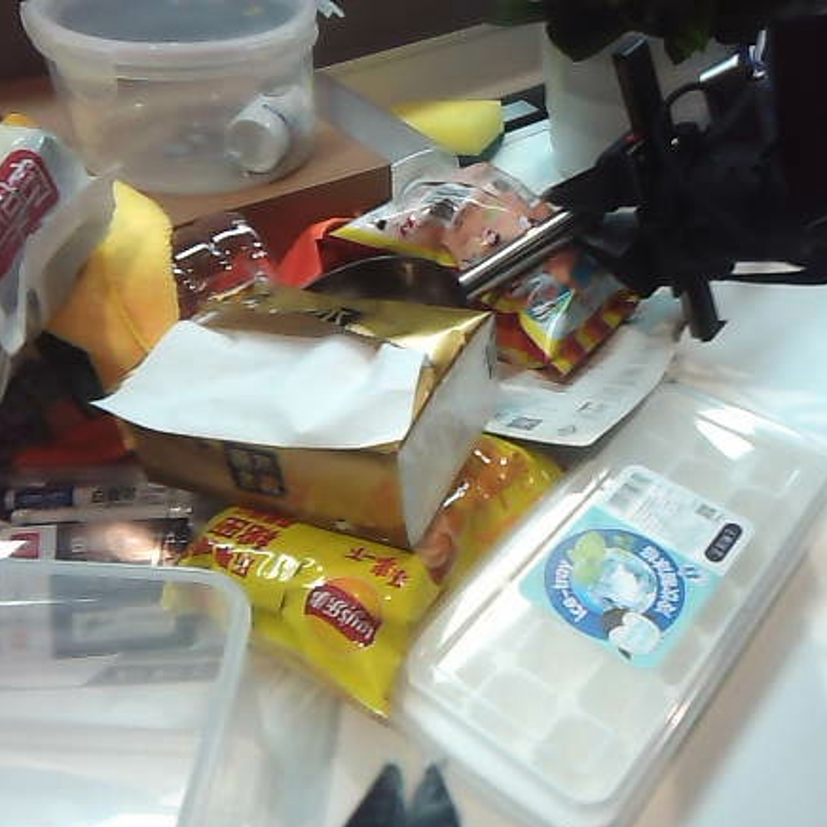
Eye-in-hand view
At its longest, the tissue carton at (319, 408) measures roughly 6 in.
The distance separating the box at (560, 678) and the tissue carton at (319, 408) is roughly 6 in.
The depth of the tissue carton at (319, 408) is 13 in.
